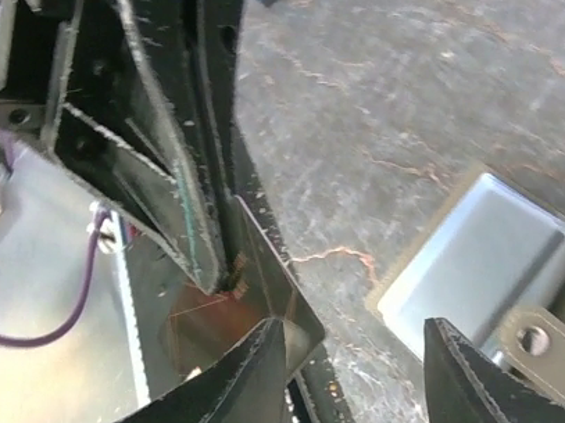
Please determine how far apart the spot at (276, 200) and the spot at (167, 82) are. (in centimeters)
25.3
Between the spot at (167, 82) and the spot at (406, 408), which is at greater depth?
spot at (406, 408)
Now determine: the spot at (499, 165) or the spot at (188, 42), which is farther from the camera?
spot at (499, 165)
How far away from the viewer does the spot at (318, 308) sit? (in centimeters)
36.9
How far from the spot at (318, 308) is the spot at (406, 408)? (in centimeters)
9.1
